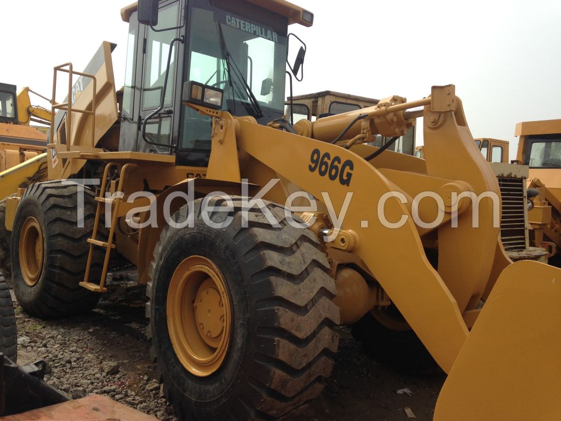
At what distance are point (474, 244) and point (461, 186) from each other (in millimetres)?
334

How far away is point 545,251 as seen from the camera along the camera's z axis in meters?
3.96

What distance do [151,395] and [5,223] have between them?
151 inches

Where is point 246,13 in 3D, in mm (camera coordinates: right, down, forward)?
(-289, -1683, 4121)

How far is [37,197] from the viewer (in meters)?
4.60

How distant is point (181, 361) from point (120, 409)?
73cm

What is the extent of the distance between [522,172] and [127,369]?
3334 millimetres

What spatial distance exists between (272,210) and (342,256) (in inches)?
27.7

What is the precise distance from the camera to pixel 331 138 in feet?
12.5

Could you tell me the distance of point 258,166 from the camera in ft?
11.7

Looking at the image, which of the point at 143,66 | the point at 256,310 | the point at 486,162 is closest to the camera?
the point at 256,310

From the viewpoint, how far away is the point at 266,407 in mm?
2312

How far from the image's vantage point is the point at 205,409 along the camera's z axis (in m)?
2.54

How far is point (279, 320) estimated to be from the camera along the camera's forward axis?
2.29 metres

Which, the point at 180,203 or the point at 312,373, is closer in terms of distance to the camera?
the point at 312,373

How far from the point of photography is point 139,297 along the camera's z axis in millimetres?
5188

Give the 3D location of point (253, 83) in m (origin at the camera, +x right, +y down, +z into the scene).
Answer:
(-0.23, -1.10, 4.16)

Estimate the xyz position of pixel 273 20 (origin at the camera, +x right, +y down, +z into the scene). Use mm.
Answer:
(-62, -1716, 4348)

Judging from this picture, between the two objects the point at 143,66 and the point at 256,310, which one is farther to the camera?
the point at 143,66

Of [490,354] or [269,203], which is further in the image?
[269,203]

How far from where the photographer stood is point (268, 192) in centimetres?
346

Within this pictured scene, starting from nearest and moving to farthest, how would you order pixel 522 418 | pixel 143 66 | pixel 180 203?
pixel 522 418 → pixel 180 203 → pixel 143 66

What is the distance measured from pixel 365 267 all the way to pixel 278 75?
215 cm
